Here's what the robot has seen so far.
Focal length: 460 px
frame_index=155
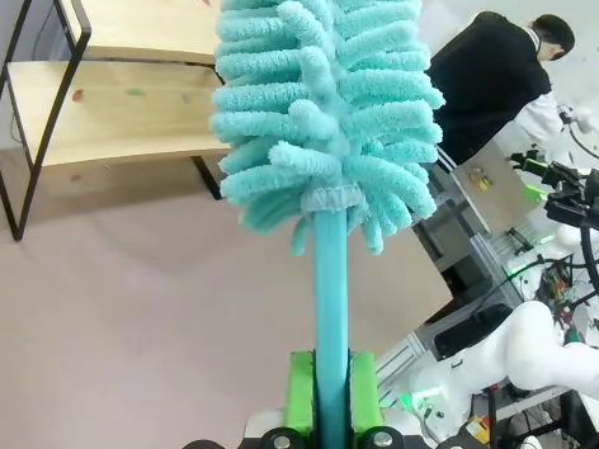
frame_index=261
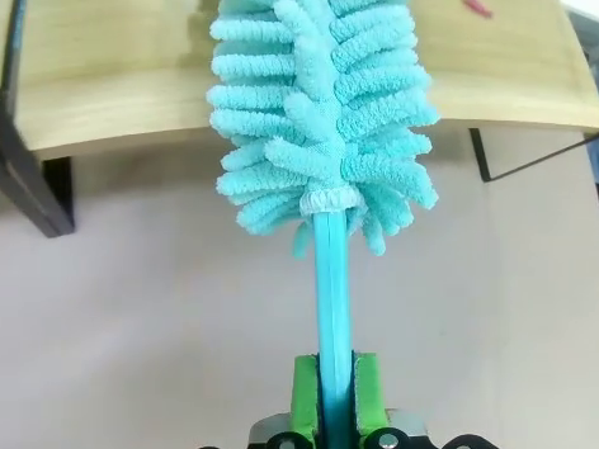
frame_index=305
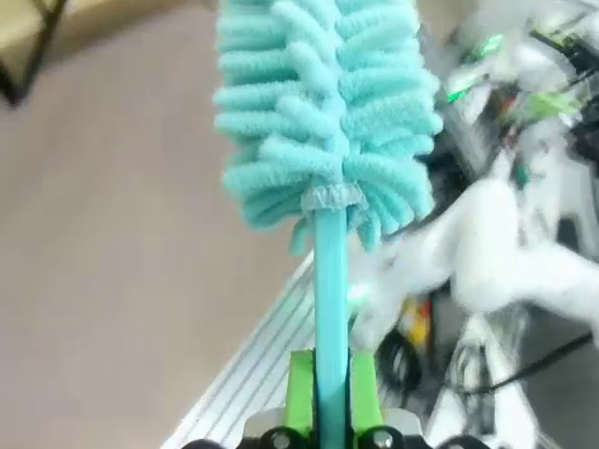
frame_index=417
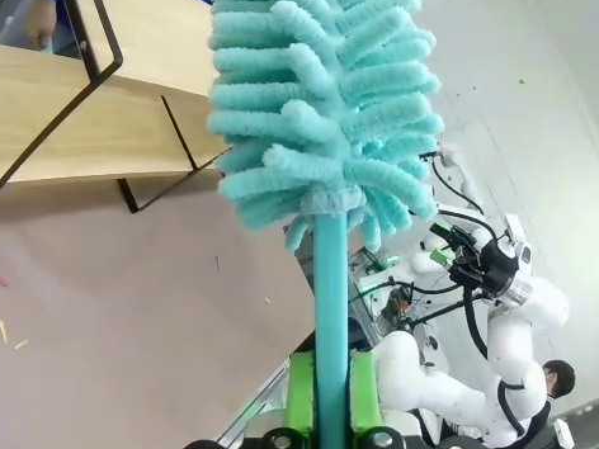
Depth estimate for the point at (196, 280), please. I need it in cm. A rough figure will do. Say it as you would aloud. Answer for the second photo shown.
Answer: thirty-four centimetres
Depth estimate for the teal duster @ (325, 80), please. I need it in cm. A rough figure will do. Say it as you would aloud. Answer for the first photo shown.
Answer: twelve centimetres
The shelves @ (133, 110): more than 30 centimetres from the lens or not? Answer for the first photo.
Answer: yes
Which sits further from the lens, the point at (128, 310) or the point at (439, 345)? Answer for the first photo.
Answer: the point at (439, 345)
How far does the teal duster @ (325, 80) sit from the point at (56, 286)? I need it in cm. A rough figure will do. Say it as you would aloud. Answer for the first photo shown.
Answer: sixty centimetres
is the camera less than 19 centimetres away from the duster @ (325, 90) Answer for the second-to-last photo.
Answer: yes
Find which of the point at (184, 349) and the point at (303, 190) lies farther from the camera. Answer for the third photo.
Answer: the point at (184, 349)
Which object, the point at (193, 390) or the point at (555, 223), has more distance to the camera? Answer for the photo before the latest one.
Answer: the point at (555, 223)
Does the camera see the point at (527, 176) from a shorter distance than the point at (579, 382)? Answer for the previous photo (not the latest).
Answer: yes
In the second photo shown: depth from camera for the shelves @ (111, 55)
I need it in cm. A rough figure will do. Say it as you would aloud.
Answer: nineteen centimetres
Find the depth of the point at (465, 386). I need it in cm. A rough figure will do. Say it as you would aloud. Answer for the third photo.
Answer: one hundred five centimetres
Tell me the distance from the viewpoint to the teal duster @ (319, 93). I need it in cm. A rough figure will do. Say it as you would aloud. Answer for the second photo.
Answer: twelve centimetres
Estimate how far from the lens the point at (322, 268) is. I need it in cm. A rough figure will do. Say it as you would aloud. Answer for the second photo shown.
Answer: thirteen centimetres
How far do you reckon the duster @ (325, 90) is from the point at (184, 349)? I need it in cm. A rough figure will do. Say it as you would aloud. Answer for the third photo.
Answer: fifty-one centimetres
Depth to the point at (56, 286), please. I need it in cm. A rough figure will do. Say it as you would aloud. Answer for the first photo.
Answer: fifty-nine centimetres
